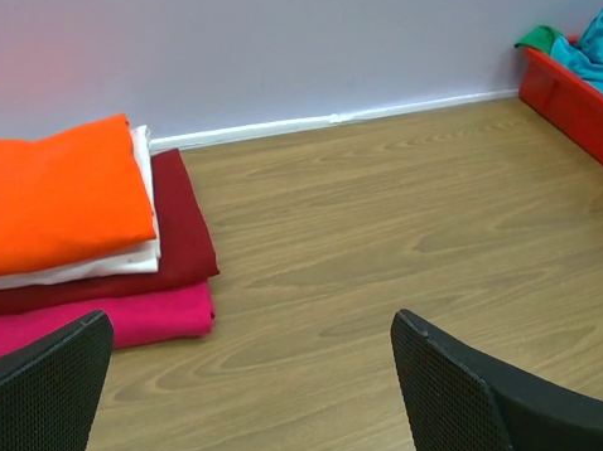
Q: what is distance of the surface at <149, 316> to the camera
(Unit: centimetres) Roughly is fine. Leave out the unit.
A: 41
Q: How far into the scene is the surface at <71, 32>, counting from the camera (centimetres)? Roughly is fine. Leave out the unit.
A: 52
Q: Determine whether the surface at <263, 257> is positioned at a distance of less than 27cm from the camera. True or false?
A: false
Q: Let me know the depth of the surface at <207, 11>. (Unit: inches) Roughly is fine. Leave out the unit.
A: 22
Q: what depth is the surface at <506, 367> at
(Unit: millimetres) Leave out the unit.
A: 100
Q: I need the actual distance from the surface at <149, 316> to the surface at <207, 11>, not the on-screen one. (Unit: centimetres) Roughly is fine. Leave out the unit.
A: 35
